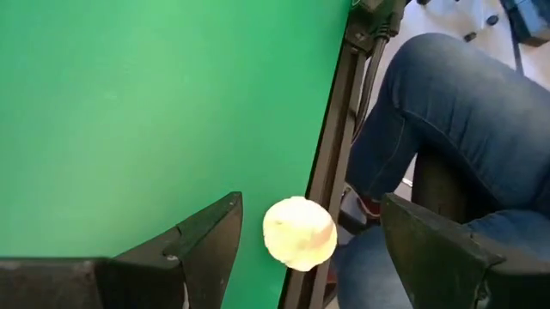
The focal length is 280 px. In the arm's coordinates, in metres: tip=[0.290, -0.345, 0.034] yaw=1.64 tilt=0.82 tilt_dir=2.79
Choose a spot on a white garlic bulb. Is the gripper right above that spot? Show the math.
White garlic bulb: pixel (301, 237)
Where the gripper would land: (286, 213)
Error right in the image ~ 0.006 m
Error up in the image ~ -0.010 m
Image right, in the arm's axes = (cos(yaw), sin(yaw)) = (cos(1.64), sin(1.64)) = (-0.069, 0.998)
Image up, in the arm's axes = (-sin(yaw), cos(yaw)) = (-0.998, -0.069)
Move = error right * image right + error up * image up = 0.006 * (-0.069, 0.998) + (-0.010) * (-0.998, -0.069) = (0.010, 0.007) m
Target = tip + move = (0.290, -0.345) + (0.010, 0.007) = (0.300, -0.338) m
Length of the move = sqrt(0.010**2 + 0.007**2) = 0.012 m
Lined up (within 0.02 m)? 0.012 < 0.02, so yes
